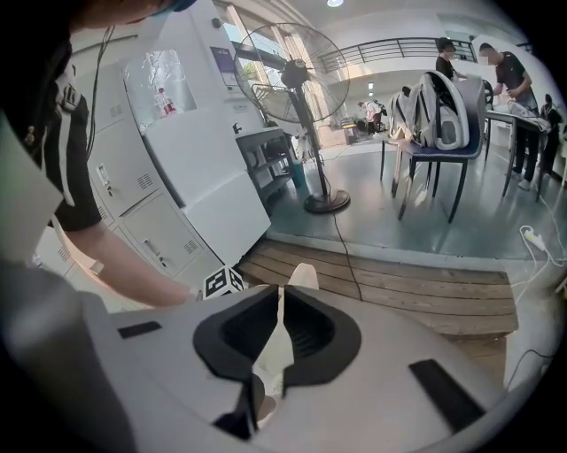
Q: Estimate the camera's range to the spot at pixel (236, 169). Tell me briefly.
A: About 87.2 cm from the camera.
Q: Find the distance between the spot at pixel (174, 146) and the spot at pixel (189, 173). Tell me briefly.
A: Approximately 17.6 cm.
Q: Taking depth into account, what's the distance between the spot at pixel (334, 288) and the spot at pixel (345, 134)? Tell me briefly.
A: 404.6 cm or so.
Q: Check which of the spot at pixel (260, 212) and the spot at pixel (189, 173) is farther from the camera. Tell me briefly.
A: The spot at pixel (260, 212) is the more distant one.
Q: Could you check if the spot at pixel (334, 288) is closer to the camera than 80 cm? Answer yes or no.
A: yes
